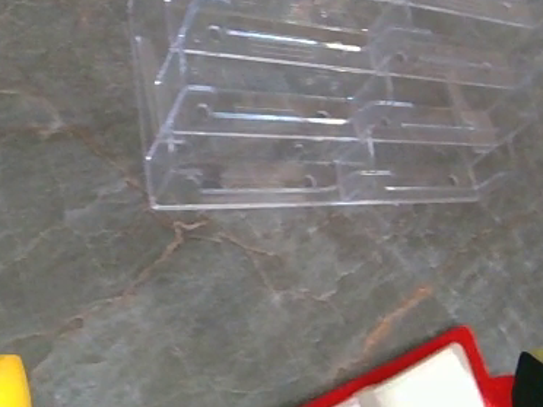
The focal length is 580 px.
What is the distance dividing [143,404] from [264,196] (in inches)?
4.12

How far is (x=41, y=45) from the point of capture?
0.789 feet

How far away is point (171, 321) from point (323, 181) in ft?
0.342

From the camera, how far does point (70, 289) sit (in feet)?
0.714

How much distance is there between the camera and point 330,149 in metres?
0.297

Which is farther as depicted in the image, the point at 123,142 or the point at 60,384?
the point at 123,142

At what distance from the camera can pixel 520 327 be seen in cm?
32.4

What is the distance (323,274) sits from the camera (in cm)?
27.3

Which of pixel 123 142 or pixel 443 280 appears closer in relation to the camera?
pixel 123 142

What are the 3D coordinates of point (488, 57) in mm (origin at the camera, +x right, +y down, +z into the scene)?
(114, -77, 301)

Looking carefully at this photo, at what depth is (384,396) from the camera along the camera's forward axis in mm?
254

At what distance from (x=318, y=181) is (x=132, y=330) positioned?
117 millimetres

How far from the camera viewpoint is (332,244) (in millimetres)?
281

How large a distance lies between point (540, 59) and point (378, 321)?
0.261 meters

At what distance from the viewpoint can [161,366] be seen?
22.5 cm

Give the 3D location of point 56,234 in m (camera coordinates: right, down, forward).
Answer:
(-0.083, 0.012, 0.221)

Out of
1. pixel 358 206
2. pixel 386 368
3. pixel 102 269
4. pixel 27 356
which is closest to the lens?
pixel 27 356
